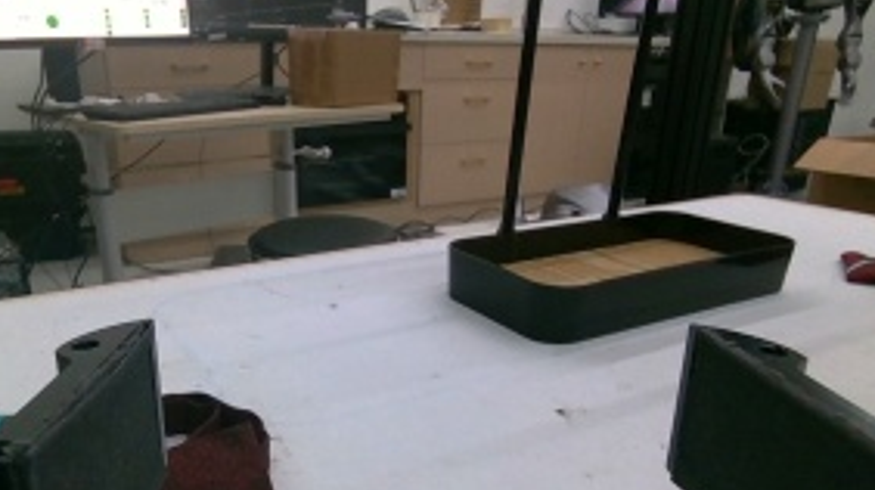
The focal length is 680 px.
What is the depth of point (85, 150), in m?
1.709
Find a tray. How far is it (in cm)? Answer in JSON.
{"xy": [622, 289], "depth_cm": 33.5}
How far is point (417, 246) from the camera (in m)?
0.493
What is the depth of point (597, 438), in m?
0.252
